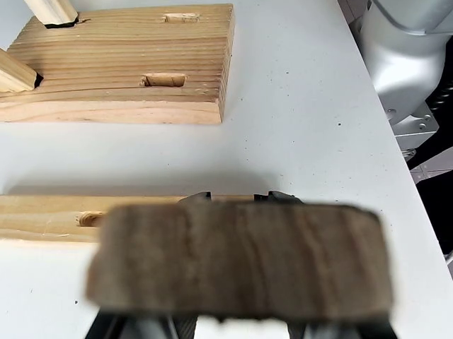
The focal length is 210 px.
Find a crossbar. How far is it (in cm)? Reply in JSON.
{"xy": [241, 258], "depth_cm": 7.2}
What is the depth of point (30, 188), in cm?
18.2
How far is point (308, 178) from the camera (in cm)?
16.6
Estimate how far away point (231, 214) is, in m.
0.083
